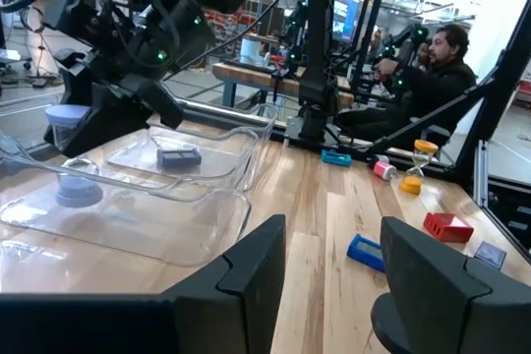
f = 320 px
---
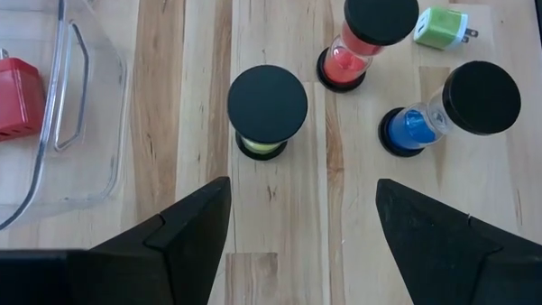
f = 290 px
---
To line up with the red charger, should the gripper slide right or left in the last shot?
Left
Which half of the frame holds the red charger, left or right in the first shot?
Right
